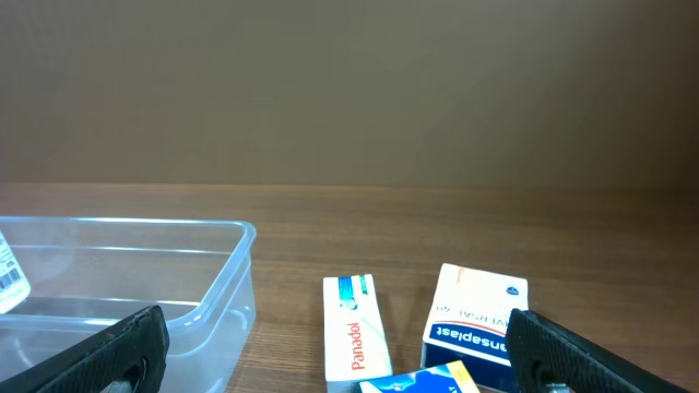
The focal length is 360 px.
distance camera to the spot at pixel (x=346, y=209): 56 centimetres.
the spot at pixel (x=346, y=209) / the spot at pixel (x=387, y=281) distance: 18 centimetres.
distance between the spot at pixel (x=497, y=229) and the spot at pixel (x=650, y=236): 20 centimetres.
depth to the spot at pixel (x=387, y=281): 40 centimetres.
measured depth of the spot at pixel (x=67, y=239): 35 centimetres.
